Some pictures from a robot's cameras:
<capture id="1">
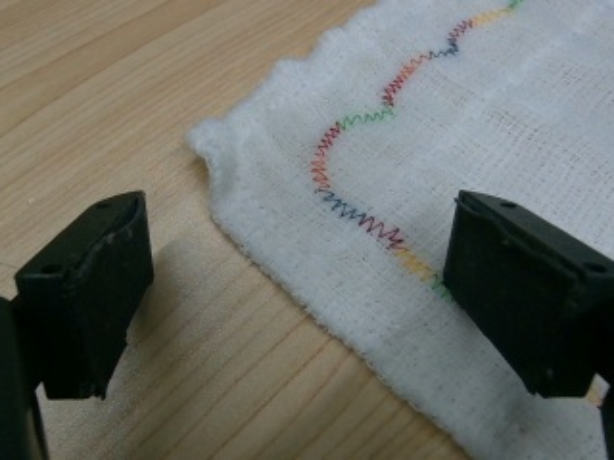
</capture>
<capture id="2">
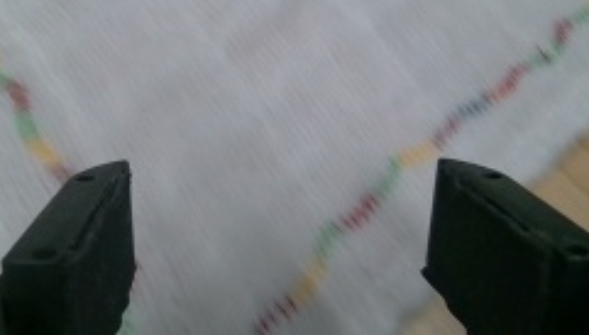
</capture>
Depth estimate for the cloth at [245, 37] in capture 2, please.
16.2 cm
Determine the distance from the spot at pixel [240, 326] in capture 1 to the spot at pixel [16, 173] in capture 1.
7.6 cm
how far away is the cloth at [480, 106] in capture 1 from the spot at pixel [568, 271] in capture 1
8.2 cm
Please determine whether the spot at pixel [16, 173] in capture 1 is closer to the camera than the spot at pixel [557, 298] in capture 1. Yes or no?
No
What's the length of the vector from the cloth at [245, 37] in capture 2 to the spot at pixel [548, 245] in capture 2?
11.4 cm
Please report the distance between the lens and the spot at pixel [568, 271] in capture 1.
6.8 cm
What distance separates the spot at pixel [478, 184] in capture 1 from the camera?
12.2 cm
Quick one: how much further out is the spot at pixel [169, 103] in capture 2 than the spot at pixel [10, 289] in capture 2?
8.5 cm
